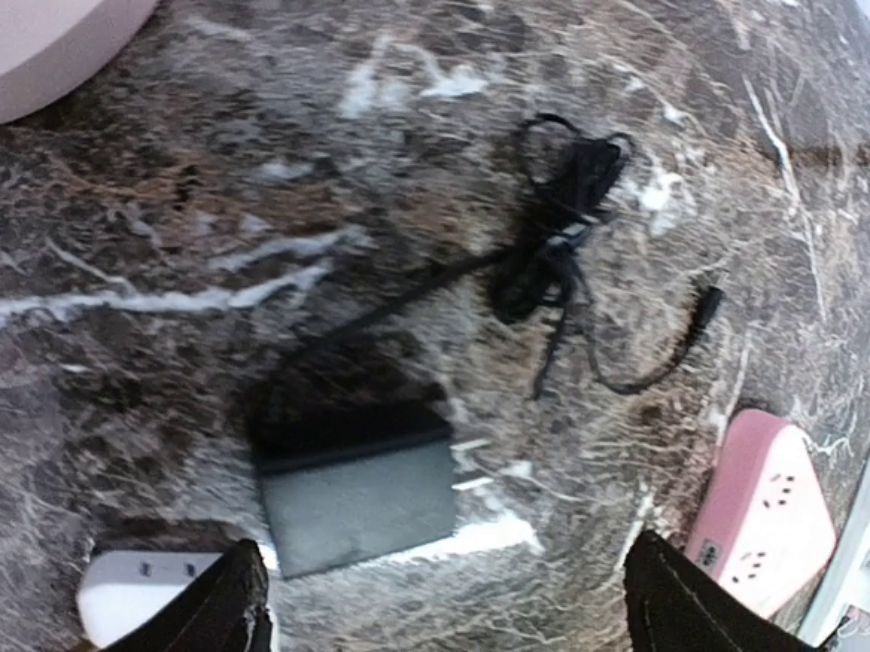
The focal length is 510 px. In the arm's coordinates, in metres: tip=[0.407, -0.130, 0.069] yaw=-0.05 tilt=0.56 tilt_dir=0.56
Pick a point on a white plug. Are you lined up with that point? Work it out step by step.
White plug: at (60, 3)
Spot straight below the gripper: (398, 510)
Error right in the image: about -0.070 m
Error up in the image: about 0.115 m
Image right, in the arm's axes = (cos(yaw), sin(yaw)) = (cos(-0.05), sin(-0.05)) = (0.999, -0.050)
Image up, in the arm's axes = (-sin(yaw), cos(yaw)) = (0.050, 0.999)
Move = error right * image right + error up * image up = -0.070 * (0.999, -0.050) + 0.115 * (0.050, 0.999) = (-0.064, 0.118) m
New position = tip + move = (0.407, -0.130) + (-0.064, 0.118) = (0.343, -0.012) m
Length of the move = sqrt((-0.064)^2 + 0.118^2) = 0.134 m
Lined up (within 0.02 m)? 0.134 >= 0.02, so no
